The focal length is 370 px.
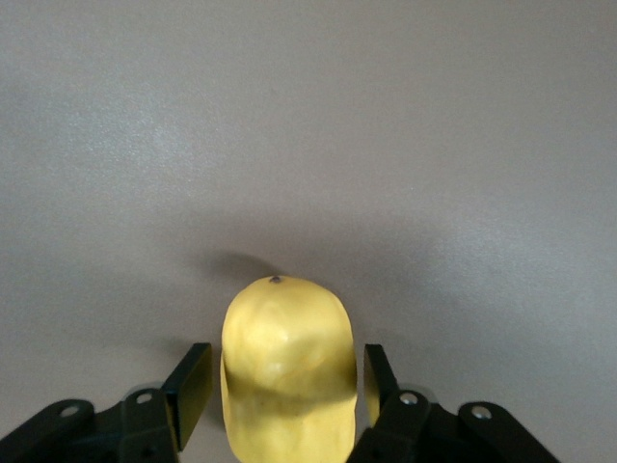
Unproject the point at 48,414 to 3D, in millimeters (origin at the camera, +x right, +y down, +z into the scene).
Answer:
(-72, 49, 102)

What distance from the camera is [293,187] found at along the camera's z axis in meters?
0.176

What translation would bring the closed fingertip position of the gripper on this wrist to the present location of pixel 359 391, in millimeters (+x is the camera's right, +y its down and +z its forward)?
(34, 15, 21)

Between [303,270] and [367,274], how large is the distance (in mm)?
32

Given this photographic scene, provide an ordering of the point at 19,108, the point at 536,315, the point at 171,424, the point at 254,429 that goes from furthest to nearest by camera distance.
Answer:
the point at 536,315, the point at 19,108, the point at 254,429, the point at 171,424

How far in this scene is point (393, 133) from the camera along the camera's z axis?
7.08 inches

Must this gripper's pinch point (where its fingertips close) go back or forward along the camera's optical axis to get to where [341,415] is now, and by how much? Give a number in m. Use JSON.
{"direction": "back", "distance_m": 0.026}

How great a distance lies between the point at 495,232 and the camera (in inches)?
7.46

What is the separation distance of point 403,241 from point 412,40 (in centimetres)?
9.7

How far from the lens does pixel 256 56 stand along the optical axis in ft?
0.558

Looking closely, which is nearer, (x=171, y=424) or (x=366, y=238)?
(x=171, y=424)

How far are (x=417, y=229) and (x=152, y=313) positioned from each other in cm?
13.3

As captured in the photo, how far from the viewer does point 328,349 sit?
133 mm

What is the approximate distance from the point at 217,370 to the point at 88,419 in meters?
0.077

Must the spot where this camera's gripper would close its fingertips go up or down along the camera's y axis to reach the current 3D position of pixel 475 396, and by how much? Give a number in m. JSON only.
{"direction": "down", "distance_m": 0.023}

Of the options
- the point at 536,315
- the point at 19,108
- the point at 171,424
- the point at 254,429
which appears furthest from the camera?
the point at 536,315

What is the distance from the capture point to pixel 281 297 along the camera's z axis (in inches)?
5.28

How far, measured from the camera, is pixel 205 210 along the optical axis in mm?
173

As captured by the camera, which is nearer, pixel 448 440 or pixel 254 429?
pixel 448 440

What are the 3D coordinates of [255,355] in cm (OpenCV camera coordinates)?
(-1.9, 4.1, 12.9)

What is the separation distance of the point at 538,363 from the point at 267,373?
0.155 m

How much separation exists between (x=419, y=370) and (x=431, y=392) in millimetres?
12

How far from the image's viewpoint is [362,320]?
7.29 inches

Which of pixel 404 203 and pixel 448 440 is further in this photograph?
pixel 404 203

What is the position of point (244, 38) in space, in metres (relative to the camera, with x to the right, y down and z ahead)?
(-0.030, -0.090, 0.169)

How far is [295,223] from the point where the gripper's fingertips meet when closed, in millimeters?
69

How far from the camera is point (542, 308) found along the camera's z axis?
0.196m
